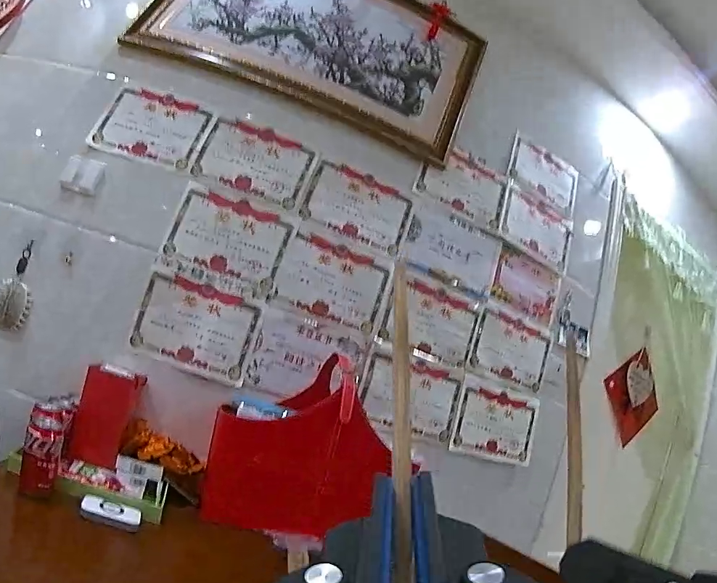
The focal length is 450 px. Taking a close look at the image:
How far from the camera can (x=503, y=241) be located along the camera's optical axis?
4.018 ft

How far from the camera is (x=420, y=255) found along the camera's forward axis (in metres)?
1.129

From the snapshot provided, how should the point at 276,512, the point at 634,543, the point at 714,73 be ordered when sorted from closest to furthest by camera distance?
1. the point at 276,512
2. the point at 714,73
3. the point at 634,543

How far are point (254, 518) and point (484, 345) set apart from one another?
73.6cm

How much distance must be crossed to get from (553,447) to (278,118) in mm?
1203

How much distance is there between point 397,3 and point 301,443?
4.242 feet

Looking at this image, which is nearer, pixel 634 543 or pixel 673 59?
pixel 673 59

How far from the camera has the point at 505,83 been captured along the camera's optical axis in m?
1.330

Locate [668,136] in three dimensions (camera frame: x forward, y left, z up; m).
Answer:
(1.609, -1.370, 0.791)

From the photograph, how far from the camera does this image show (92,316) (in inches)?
33.61

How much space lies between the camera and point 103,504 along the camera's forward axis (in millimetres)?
540

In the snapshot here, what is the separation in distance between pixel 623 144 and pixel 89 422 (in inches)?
76.78

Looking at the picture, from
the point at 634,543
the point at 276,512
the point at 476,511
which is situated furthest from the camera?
the point at 634,543

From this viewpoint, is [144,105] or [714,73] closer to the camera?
[144,105]

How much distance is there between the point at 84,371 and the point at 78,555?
1.729ft

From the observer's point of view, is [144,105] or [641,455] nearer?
[144,105]

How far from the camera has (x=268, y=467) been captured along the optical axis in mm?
746

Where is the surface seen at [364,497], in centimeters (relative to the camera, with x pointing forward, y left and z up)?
(78.4, -0.8, -38.7)

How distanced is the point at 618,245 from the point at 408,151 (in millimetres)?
840

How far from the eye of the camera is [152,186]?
3.067 feet

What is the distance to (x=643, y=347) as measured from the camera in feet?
5.023

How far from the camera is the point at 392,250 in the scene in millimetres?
1105

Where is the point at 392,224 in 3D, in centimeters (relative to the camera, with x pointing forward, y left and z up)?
(111.5, -8.4, 16.8)
